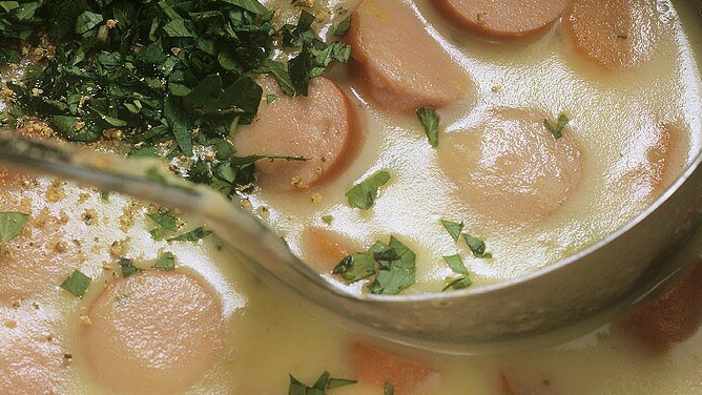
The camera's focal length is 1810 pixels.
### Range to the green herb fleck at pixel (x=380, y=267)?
Depth: 31.3 centimetres.

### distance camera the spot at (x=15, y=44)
It's 33.1 centimetres away.

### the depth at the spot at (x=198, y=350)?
The camera is 30.8 centimetres from the spot at (x=198, y=350).

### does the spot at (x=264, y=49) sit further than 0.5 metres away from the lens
no

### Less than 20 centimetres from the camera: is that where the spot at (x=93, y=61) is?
no

